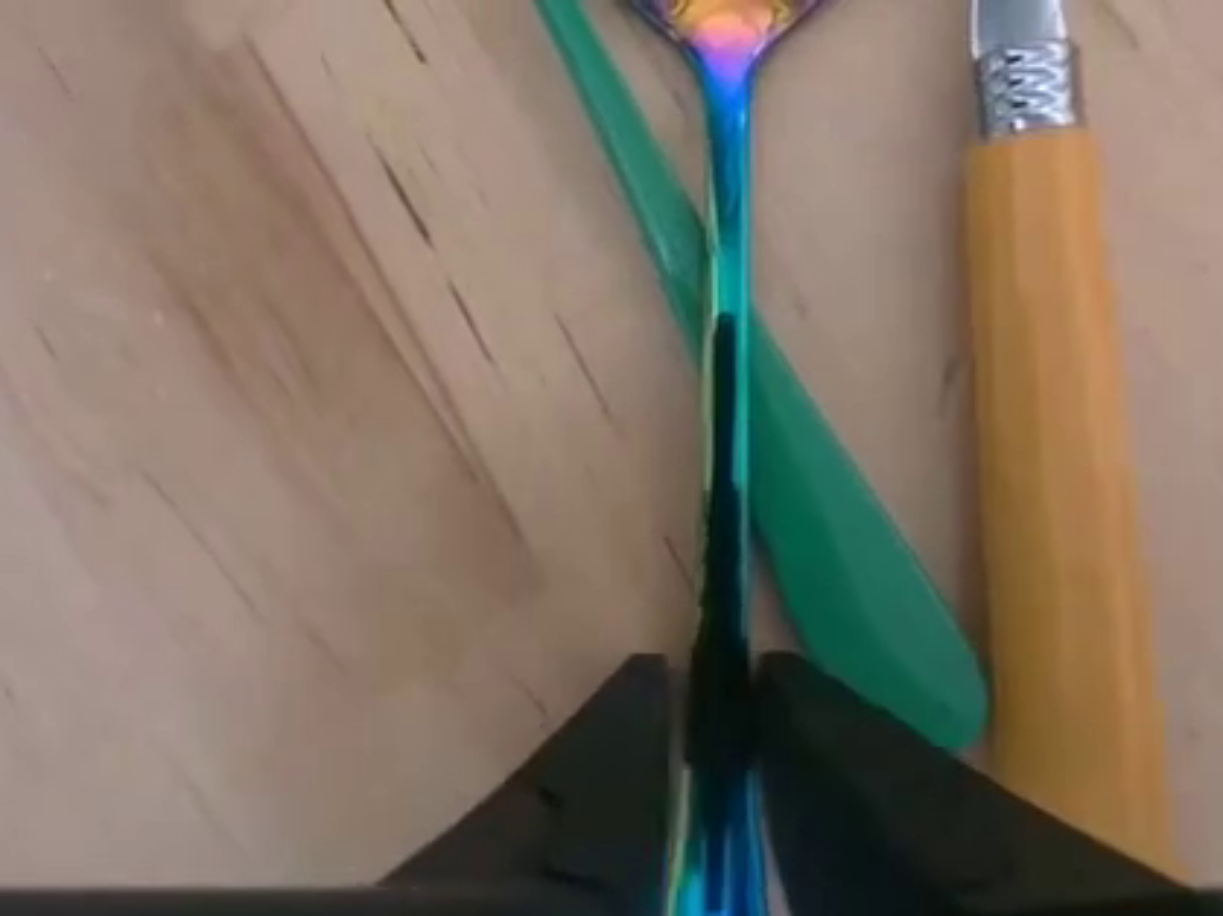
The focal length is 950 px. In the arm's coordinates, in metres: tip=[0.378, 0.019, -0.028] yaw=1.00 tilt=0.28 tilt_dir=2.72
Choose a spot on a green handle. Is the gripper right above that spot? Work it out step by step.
Green handle: at (836, 555)
Where the gripper would land: (726, 692)
Gap right in the image ≈ 0.009 m
Gap up in the image ≈ 0.018 m
Image right, in the arm's axes = (cos(yaw), sin(yaw)) = (cos(1.00), sin(1.00)) = (0.540, 0.841)
Image up, in the arm's axes = (-sin(yaw), cos(yaw)) = (-0.841, 0.540)
Move = gap right * image right + gap up * image up = 0.009 * (0.540, 0.841) + 0.018 * (-0.841, 0.540) = (-0.010, 0.017) m
Target = tip + move = (0.378, 0.019) + (-0.010, 0.017) = (0.368, 0.036) m
Distance to move = sqrt((-0.010)^2 + 0.017^2) = 0.01972 m
Lined up (within 0.02 m)? 0.01972 < 0.02, so yes
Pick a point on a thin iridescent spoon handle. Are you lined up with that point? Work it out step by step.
Thin iridescent spoon handle: at (716, 439)
Where the gripper would land: (726, 692)
Gap right in the image ≈ -0.002 m
Gap up in the image ≈ 0.029 m
Image right, in the arm's axes = (cos(yaw), sin(yaw)) = (cos(1.00), sin(1.00)) = (0.540, 0.841)
Image up, in the arm's axes = (-sin(yaw), cos(yaw)) = (-0.841, 0.540)
Move = gap right * image right + gap up * image up = -0.002 * (0.540, 0.841) + 0.029 * (-0.841, 0.540) = (-0.025, 0.014) m
Target = tip + move = (0.378, 0.019) + (-0.025, 0.014) = (0.353, 0.033) m
Distance to move = sqrt((-0.025)^2 + 0.014^2) = 0.029 m
Lined up (within 0.02 m)? 0.029 >= 0.02, so no
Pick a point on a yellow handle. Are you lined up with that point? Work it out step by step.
Yellow handle: at (1063, 465)
Where the gripper would land: (726, 692)
Gap right in the image ≈ 0.029 m
Gap up in the image ≈ 0.027 m
Image right, in the arm's axes = (cos(yaw), sin(yaw)) = (cos(1.00), sin(1.00)) = (0.540, 0.841)
Image up, in the arm's axes = (-sin(yaw), cos(yaw)) = (-0.841, 0.540)
Move = gap right * image right + gap up * image up = 0.029 * (0.540, 0.841) + 0.027 * (-0.841, 0.540) = (-0.007, 0.039) m
Target = tip + move = (0.378, 0.019) + (-0.007, 0.039) = (0.371, 0.058) m
Distance to move = sqrt((-0.007)^2 + 0.039^2) = 0.040 m
Lined up (within 0.02 m)? 0.040 >= 0.02, so no
